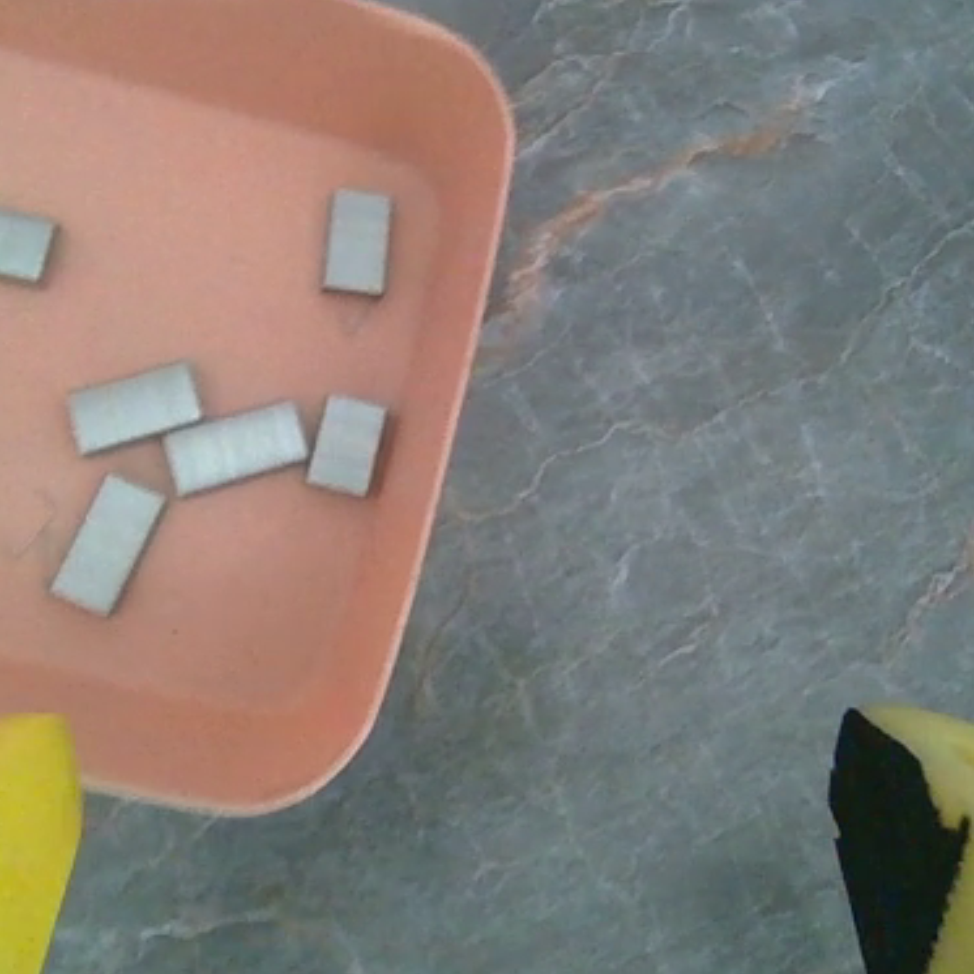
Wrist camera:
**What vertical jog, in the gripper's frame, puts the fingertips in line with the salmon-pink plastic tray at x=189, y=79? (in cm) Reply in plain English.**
Move 3.7 centimetres up.

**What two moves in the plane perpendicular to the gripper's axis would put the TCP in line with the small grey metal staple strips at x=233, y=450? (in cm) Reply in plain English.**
Move 4.2 centimetres left and 2.5 centimetres down.

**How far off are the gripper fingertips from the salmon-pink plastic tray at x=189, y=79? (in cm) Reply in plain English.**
Distance is 15.5 centimetres.

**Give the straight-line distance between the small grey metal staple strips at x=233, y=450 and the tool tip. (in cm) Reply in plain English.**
approx 11.2 centimetres

